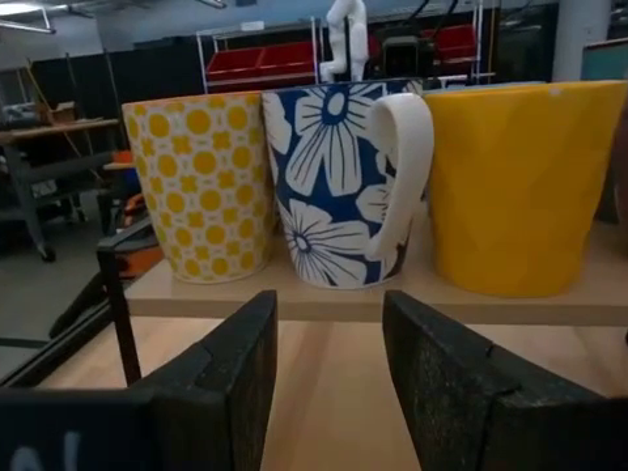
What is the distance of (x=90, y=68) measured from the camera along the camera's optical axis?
15.166ft

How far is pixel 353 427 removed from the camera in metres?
0.324

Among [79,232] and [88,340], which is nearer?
[88,340]

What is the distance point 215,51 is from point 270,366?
4860mm

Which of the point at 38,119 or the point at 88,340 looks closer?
the point at 88,340

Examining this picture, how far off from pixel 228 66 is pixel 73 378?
14.219 feet

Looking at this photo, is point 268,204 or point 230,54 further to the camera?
point 230,54

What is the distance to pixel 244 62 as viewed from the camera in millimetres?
4232

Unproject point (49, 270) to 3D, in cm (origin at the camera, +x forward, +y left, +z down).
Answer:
(341.4, 219.8, 28.7)

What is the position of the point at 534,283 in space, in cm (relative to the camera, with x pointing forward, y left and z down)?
(21.3, -11.0, 2.4)

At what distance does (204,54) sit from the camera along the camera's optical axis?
447.4 cm

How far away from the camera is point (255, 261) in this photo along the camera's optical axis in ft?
0.875

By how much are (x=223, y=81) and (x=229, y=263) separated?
14.452 ft

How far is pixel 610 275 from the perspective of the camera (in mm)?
232

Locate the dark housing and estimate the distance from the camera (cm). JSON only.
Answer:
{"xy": [9, 438], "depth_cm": 3.3}

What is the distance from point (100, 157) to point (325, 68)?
243.3cm

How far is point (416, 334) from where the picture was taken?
0.278 feet

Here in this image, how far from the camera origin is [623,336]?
16.32 inches
